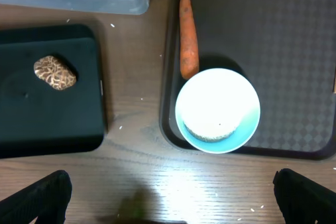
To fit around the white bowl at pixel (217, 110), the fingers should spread 12.1 cm.
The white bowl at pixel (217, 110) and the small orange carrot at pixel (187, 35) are 12.4 cm apart.
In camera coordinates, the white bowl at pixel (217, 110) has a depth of 33.6 cm.
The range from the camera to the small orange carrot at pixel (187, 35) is 32.5 cm.
